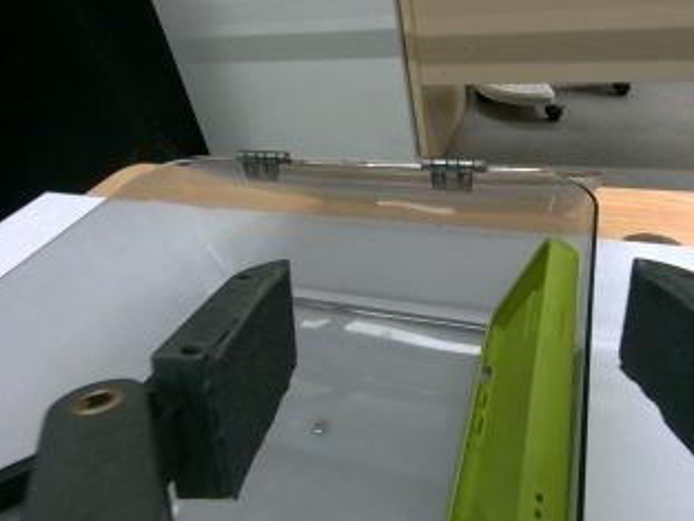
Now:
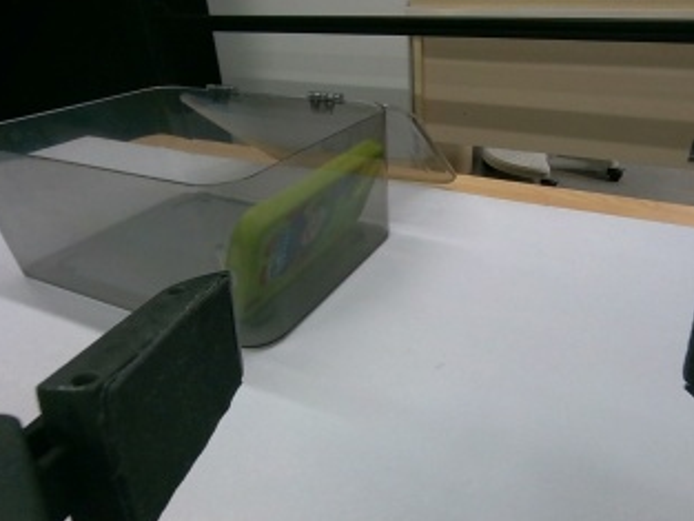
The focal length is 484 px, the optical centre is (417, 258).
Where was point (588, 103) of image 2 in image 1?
[610, 18]
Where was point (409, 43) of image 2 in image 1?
out of view
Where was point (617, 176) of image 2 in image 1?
[625, 90]
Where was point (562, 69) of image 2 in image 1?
out of view
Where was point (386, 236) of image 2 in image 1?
hidden
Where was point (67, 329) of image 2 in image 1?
out of view
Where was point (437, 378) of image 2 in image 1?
out of view
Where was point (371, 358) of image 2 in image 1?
out of view
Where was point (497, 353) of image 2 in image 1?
out of view
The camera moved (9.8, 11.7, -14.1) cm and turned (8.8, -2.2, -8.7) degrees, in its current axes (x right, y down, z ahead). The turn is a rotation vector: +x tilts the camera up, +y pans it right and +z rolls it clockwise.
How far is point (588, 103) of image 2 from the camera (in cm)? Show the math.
Same point in image 1: (610, 18)
Lens distortion: small
With the camera's turn undone = (610, 18) rotated by (-8.8, 2.2, 8.7) degrees = (648, 132)
Shift in x = 648 - 588 = 60 px
Pixels from centre = 648 - 417 = 231 px
Depth = (focal length * move right - pixels from centre * move ahead) / shift = (484 * 9.8 - 231 * (-14.1)) / 60 = (4743.2 - (-3257.1)) / 60 = 8000.3 / 60 = 133.3 cm
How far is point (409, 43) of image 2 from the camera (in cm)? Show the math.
Same point in image 1: out of view, so can't triangulate
Estimated depth: about 141.5 cm
